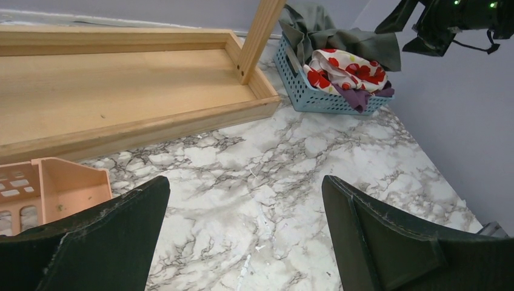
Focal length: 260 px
the poppy-print cloth near column 337, row 68, width
Options: 187 mm | 89 mm
Answer: 89 mm
How far into the scene is the blue basket near column 311, row 100, counting from the camera?
Options: 613 mm | 349 mm
Answer: 613 mm
